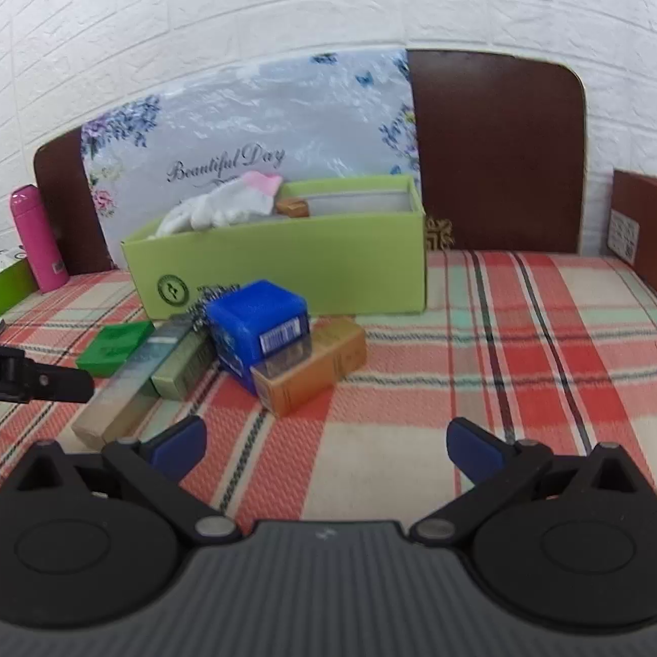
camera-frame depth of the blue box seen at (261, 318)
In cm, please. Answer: ~23.1 cm
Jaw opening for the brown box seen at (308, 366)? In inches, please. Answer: ~1.4 in
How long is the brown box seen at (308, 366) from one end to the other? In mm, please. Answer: ~83 mm
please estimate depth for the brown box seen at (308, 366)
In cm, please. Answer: ~23.3 cm
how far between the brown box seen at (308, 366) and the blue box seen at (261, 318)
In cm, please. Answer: ~4.2 cm
